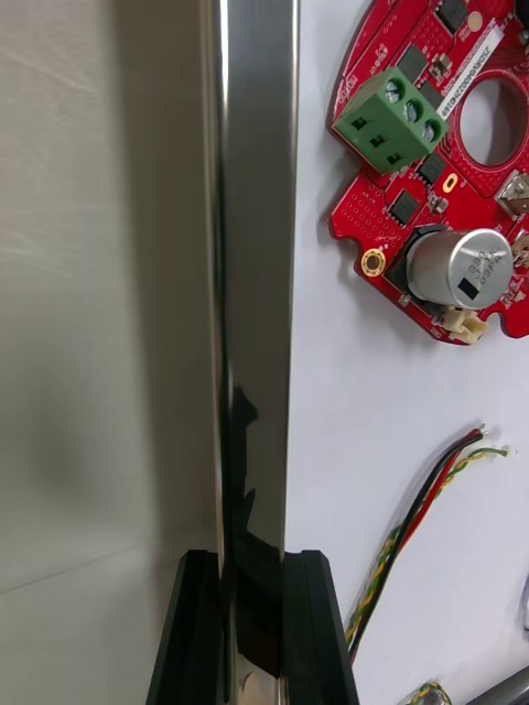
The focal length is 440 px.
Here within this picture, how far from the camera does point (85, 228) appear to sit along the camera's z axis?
93 mm

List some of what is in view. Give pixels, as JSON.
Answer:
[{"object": "circuit board", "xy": [442, 165]}]

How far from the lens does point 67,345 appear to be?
0.10 metres

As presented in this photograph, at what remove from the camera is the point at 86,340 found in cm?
10.1

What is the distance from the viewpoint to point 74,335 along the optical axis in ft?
0.33

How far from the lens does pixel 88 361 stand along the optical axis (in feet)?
0.34
